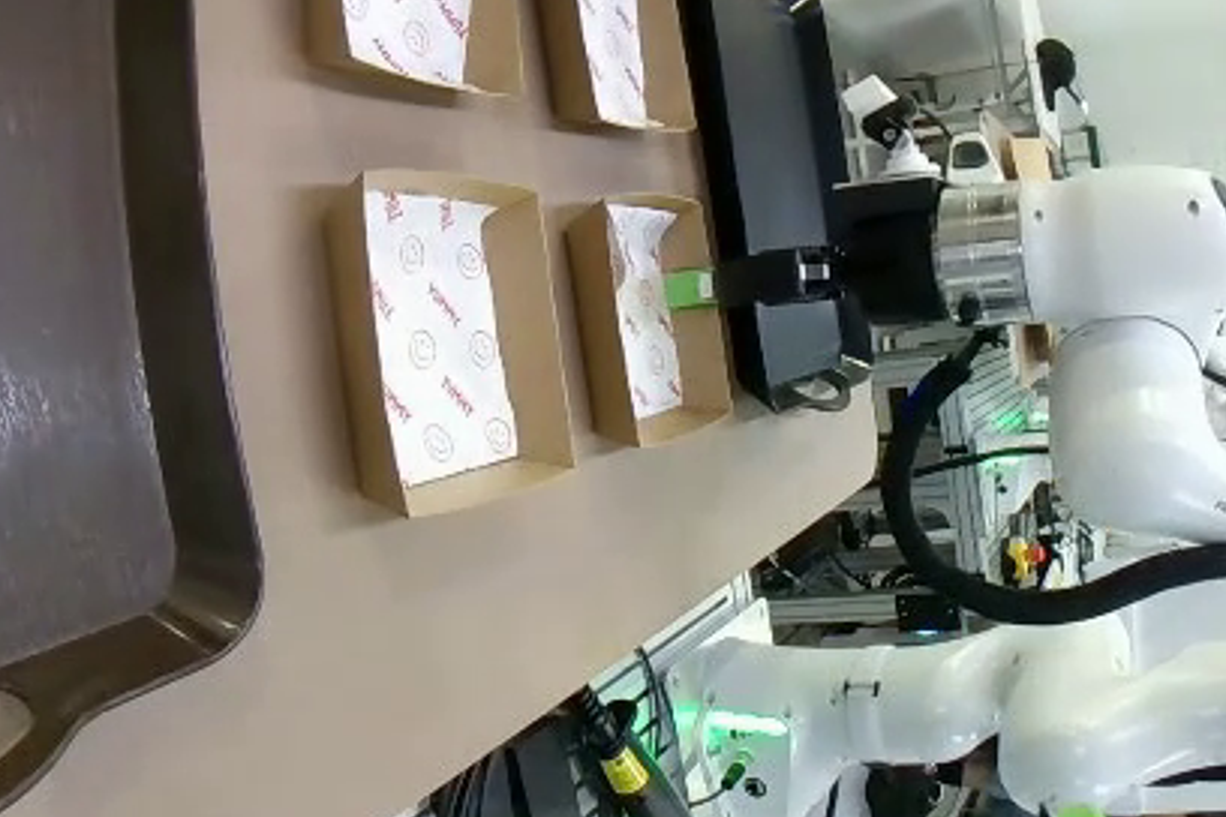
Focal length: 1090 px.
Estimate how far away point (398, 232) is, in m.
0.47
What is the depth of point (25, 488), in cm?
28.3
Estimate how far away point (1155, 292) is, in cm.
58.5
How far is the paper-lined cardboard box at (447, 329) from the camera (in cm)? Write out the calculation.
True size ≈ 15.8 cm
Opposite edges: (429, 171), (469, 505)
Apparent size = √((469 − 429)² + (505 − 171)²) = 336 px
Depth = focal length × true size ÷ apparent size = 1090 × 15.8 ÷ 336 = 51.3 cm
